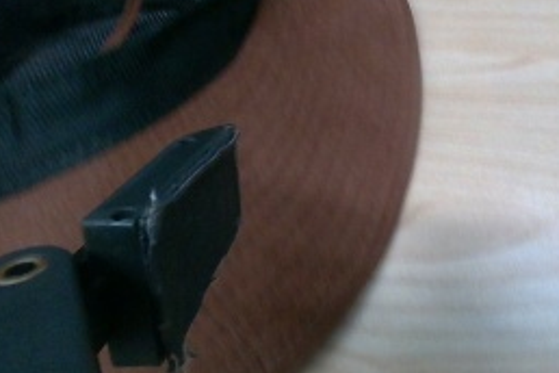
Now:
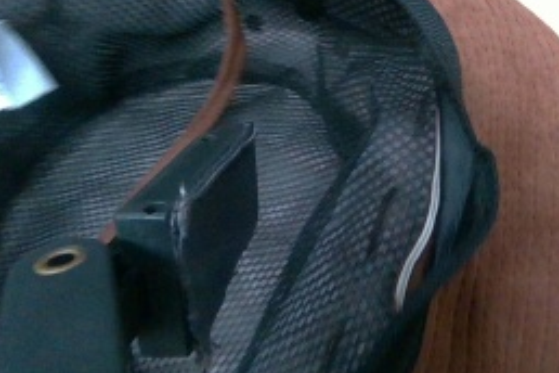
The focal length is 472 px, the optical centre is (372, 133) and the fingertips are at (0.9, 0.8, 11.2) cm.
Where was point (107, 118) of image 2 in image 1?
[55, 37]
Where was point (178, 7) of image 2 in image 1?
out of view
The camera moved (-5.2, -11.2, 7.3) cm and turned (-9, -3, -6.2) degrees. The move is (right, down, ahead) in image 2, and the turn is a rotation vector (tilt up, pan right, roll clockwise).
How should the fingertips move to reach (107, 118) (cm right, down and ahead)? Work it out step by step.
Same point in image 1: (55, 37)
Lens distortion: small
Without the rotation = (55, 37) rotated by (9, 3, 6.2) degrees = (91, -72)
Shift in y = -72 - 118 = -190 px
Pixels from centre = -72 - 133 = -205 px
Depth = (focal length * move down - pixels from centre * move ahead) / shift = (472 * (-11.2) - (-205) * 7.3) / (-190) = (-5286.4 - (-1496.5)) / (-190) = -3789.9 / (-190) = 19.9 cm
Right of the camera = (x - centre x) * depth / focal length = (107 - 372) * 19.9 / 472 = -11.2 cm
Down from the camera = (y - centre y) * depth / focal length = (118 - 133) * 19.9 / 472 = -0.6 cm
From the fingertips = (right, down, depth) - fingertips = (-11.2, -0.6, 19.9) - (0.9, 0.8, 11.2) = (-12.1, -1.4, 8.7) cm
Would the fingertips close on that exact spot? no
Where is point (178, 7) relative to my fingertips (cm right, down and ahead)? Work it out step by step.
Same point in image 1: out of view, so can't triangulate
Estimated depth ≈ 17.9 cm
Right of the camera = (x - centre x) * depth / focal length = (178 - 372) * 17.9 / 472 = -7.4 cm
Down from the camera = (y - centre y) * depth / focal length = (7 - 133) * 17.9 / 472 = -4.8 cm
From the fingertips = (right, down, depth) - fingertips = (-7.4, -4.8, 17.9) - (0.9, 0.8, 11.2) = (-8.3, -5.6, 6.7) cm
Would the fingertips close on that exact spot? no
